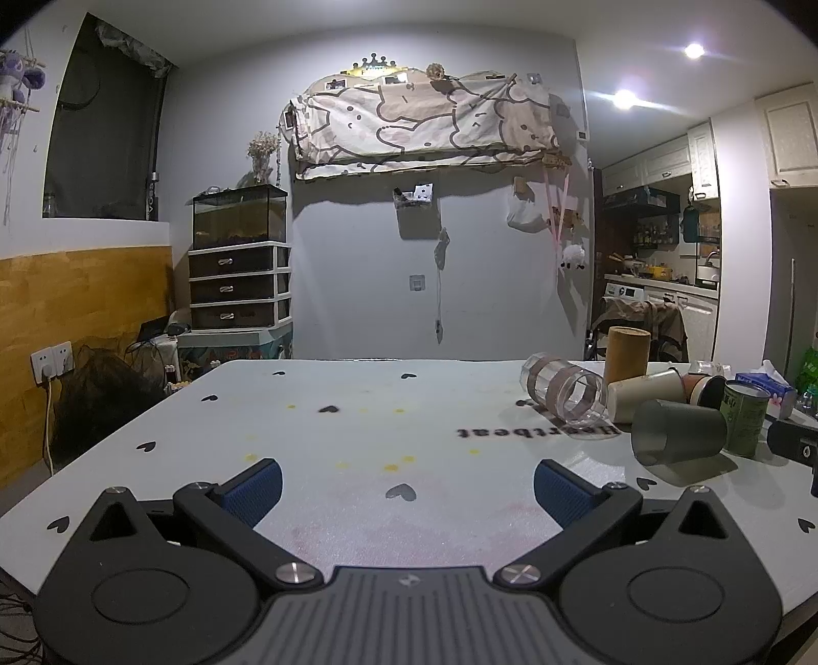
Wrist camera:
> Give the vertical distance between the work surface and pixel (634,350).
96 millimetres
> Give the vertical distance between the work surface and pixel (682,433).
48 millimetres
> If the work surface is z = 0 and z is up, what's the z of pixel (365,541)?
0 millimetres
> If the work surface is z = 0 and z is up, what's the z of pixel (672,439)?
42 millimetres
